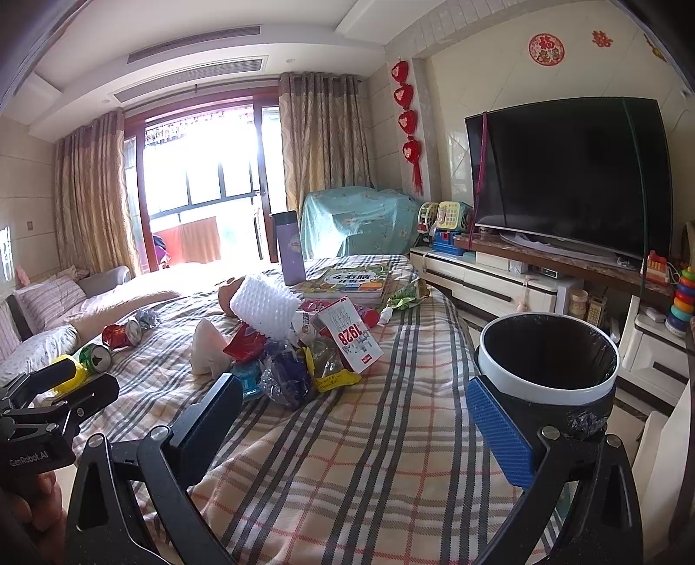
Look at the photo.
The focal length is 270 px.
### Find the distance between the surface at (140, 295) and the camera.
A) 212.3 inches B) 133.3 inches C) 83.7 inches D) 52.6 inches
D

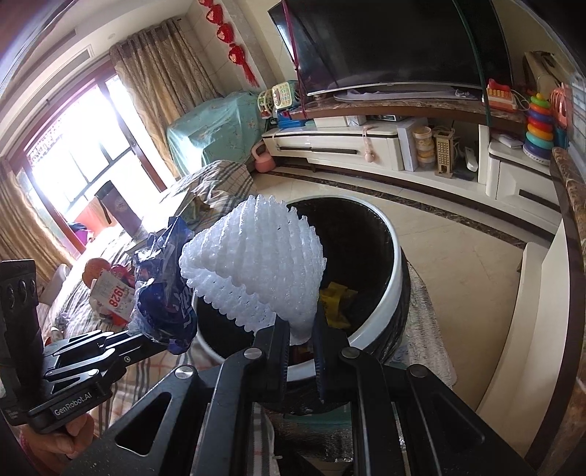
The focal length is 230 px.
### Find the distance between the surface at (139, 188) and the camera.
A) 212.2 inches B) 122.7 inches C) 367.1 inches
B

